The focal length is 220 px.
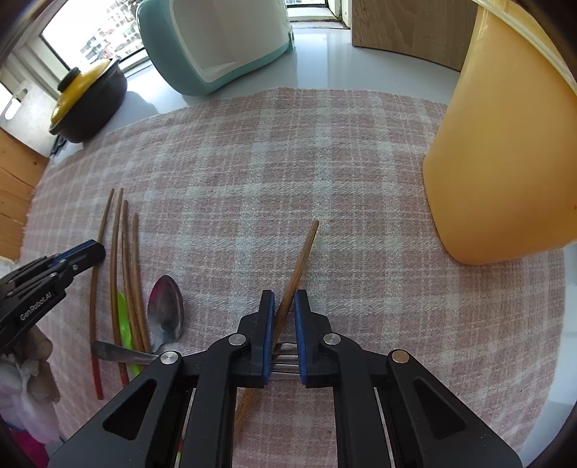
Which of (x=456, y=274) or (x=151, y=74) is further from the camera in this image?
(x=151, y=74)

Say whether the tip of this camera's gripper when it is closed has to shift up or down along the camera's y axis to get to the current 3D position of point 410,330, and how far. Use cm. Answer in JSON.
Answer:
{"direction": "down", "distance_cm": 2.0}

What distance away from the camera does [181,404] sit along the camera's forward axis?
0.06m

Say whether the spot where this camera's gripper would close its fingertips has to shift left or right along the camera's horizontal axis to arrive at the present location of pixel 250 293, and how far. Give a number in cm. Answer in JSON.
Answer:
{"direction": "left", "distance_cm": 2.2}

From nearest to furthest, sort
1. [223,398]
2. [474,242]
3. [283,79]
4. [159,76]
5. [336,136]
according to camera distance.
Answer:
[223,398] → [474,242] → [336,136] → [283,79] → [159,76]

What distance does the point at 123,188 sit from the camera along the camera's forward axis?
17.6 cm

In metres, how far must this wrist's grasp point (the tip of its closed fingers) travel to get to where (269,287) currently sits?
0.01

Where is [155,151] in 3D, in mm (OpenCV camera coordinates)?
(-128, -87, 180)

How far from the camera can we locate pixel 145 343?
0.13m

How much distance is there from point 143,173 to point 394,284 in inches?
8.99

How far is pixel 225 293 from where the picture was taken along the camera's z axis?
0.445ft

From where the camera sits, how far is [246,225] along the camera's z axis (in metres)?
0.15

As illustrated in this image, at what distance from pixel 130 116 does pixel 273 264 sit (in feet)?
0.96

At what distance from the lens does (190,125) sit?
0.596 ft

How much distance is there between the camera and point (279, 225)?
0.14 meters

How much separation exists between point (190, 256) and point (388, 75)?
0.27 meters

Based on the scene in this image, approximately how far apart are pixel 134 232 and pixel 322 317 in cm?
16.2

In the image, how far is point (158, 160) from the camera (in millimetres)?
175

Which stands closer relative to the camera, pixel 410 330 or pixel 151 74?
pixel 410 330

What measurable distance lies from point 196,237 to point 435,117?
234 millimetres

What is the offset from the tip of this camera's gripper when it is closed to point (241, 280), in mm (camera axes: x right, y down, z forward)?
(-28, -11, 7)

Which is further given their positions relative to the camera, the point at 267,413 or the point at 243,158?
the point at 243,158

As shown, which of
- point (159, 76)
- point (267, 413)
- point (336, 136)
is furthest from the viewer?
point (159, 76)

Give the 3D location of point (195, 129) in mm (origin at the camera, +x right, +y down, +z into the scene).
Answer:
(-83, -104, 179)

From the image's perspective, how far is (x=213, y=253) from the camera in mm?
144

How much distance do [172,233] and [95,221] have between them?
0.12 metres

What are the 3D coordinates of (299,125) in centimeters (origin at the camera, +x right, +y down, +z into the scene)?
(1.2, -9.2, 16.2)
